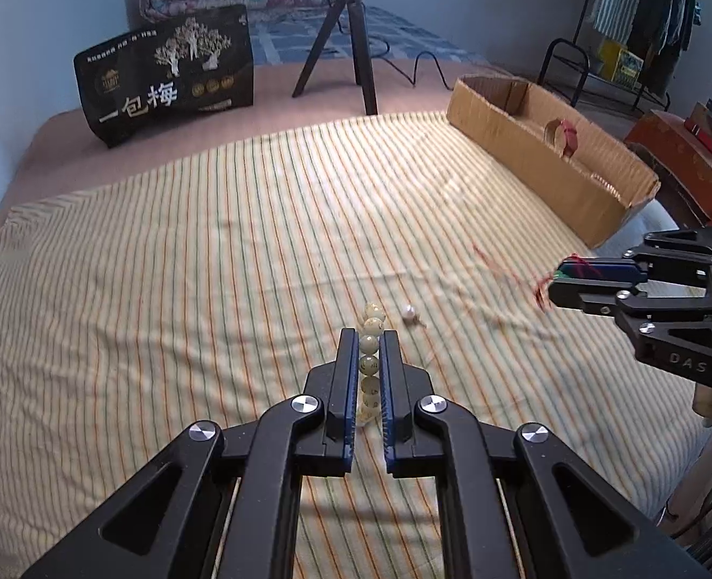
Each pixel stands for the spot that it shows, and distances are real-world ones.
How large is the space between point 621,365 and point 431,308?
174 millimetres

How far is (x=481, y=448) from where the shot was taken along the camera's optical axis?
0.07 metres

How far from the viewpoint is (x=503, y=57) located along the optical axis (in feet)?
5.23

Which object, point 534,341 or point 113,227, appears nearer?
point 534,341

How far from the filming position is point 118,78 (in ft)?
0.85

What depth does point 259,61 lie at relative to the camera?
1.725 ft

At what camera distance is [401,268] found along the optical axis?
0.24 m

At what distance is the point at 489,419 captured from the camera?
181mm

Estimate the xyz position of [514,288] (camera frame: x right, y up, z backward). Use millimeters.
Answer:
(123, -1, -237)

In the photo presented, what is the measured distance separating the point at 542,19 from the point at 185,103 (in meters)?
2.32

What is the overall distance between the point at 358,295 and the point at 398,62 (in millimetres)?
541

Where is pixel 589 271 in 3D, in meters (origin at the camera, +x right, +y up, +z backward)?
(0.142, 0.008, -0.165)

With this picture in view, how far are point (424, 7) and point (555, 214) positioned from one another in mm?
1731

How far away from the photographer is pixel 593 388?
19.0 centimetres

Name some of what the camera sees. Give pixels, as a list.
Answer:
- cream bead bracelet [371,347]

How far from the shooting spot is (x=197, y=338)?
196 millimetres

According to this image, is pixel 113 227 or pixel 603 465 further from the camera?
pixel 113 227

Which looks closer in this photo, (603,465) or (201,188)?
(603,465)
